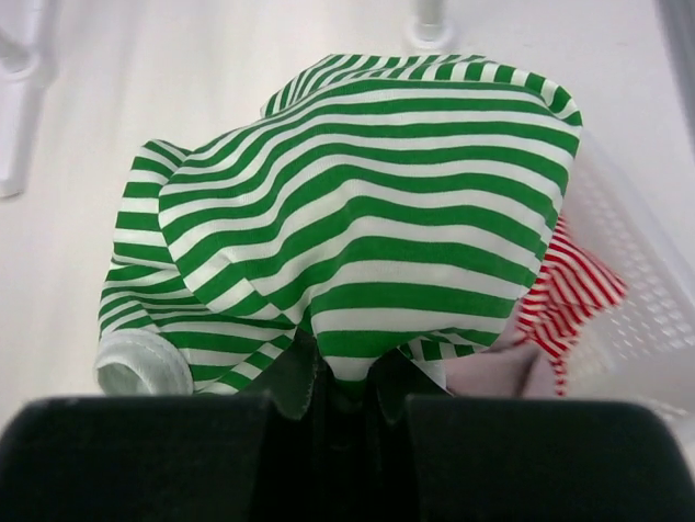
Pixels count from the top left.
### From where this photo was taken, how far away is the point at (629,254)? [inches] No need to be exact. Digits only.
14

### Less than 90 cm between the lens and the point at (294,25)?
Yes

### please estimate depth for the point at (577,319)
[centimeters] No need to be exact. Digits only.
34

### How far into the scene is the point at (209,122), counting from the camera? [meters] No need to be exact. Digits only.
0.53

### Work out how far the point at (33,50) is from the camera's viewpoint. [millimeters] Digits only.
548

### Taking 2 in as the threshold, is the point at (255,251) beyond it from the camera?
Yes

